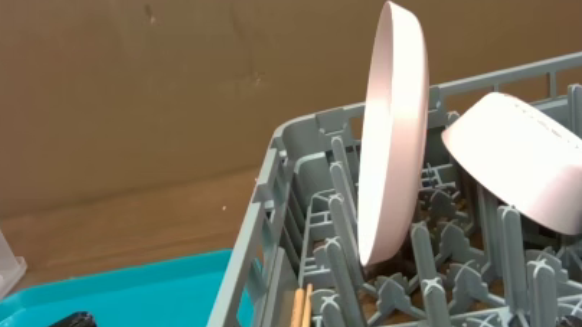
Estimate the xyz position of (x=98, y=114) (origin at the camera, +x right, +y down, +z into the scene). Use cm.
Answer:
(-26.3, -6.7, 66.1)

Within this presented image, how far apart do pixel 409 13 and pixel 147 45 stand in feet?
1.34

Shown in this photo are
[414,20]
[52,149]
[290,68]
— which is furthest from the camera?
[52,149]

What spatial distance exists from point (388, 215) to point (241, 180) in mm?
398

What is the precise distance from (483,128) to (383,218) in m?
0.11

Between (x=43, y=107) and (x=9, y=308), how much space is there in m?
0.29

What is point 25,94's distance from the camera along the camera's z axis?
663 mm

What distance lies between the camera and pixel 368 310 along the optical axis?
0.34 metres

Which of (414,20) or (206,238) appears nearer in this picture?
(414,20)

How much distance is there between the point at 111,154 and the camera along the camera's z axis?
0.69 metres

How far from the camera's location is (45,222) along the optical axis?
70.6 centimetres

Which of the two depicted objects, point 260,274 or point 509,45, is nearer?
point 260,274

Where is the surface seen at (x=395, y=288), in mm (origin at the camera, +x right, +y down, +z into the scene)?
(74, 88, 322)

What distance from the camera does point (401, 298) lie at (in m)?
0.32

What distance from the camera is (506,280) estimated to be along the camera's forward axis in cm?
28.7

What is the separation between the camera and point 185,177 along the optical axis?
68.8 centimetres

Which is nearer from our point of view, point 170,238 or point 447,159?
point 447,159

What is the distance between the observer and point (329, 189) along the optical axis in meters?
0.48

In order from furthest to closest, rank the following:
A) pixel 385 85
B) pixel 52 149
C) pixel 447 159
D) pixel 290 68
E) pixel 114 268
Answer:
pixel 52 149, pixel 290 68, pixel 114 268, pixel 447 159, pixel 385 85

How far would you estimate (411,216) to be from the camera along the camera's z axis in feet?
0.86

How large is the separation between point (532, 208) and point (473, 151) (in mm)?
52

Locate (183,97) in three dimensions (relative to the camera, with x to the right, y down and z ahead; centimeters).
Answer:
(-14.1, -8.8, 63.2)

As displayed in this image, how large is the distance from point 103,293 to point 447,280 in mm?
341
